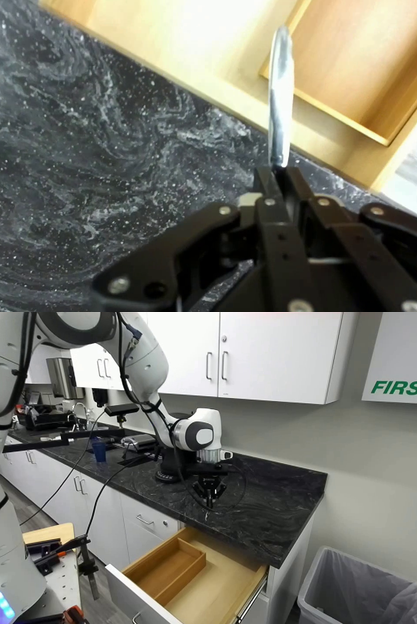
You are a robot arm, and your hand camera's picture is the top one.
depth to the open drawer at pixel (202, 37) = 0.375 m
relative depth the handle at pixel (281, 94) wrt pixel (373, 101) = -0.212 m
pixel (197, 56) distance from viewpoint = 0.381 m
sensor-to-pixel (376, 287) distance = 0.075 m
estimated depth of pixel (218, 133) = 0.248 m
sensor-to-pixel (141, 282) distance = 0.086 m
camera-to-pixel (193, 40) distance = 0.376 m
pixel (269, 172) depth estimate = 0.160 m
